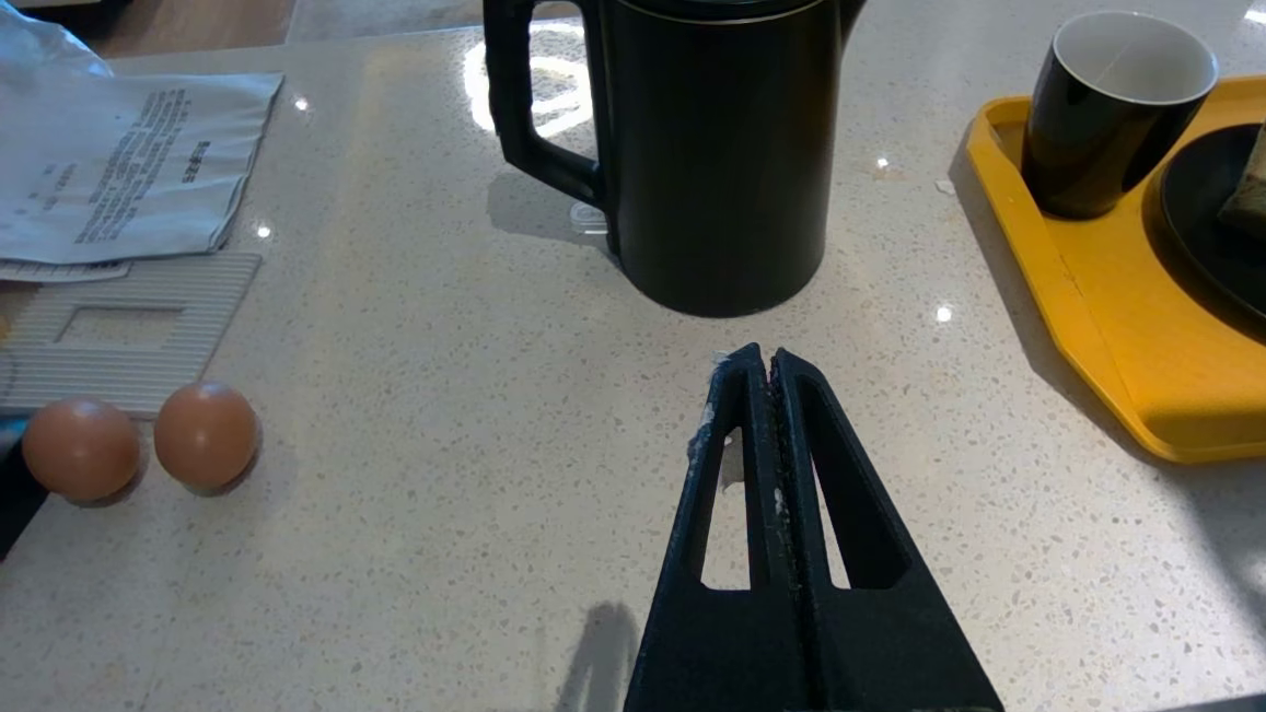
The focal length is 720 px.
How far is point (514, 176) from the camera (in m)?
0.505
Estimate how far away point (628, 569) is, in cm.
35.6
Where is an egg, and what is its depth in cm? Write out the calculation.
Pixel: (80, 433)
Edges: (80, 397), (80, 501)
Size in the image = 501 - 397 = 104 px
Physical size: about 5.4 cm
Distance = focal length * physical size / size in the image = 720 * 5.4 / 104 = 37.4 cm
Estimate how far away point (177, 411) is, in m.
0.361
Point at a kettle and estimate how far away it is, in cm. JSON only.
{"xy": [712, 69], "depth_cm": 30.8}
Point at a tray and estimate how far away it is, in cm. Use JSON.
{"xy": [1212, 389], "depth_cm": 40.8}
